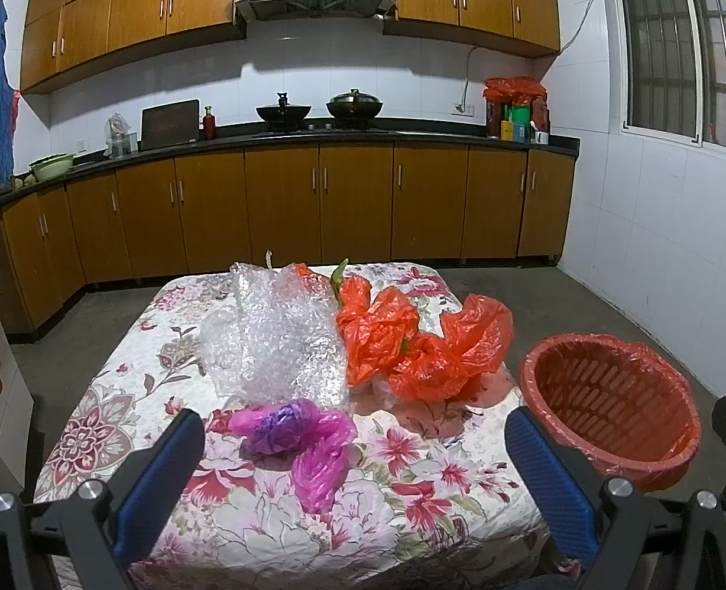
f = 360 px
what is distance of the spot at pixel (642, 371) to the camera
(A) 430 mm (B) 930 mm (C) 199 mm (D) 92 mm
A
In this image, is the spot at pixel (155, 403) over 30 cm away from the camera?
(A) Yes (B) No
A
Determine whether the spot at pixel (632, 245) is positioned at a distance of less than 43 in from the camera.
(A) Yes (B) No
B
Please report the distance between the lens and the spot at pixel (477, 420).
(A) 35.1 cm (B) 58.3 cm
A
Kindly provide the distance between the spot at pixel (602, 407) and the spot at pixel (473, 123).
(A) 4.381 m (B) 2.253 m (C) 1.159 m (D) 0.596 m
B
